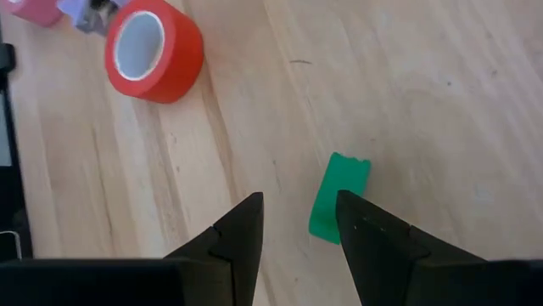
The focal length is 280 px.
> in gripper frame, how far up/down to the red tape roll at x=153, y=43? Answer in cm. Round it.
It's 6cm up in the gripper's frame.
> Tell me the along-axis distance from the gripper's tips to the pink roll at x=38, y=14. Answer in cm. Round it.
Around 17cm to go.
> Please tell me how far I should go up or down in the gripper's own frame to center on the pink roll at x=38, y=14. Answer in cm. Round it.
Move 9cm up.
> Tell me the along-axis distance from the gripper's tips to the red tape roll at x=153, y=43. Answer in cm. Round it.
Around 9cm to go.
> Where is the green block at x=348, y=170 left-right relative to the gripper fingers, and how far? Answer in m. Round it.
0.02m right.
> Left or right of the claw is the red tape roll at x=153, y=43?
Easy: left.
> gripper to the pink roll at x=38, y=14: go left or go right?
Left.
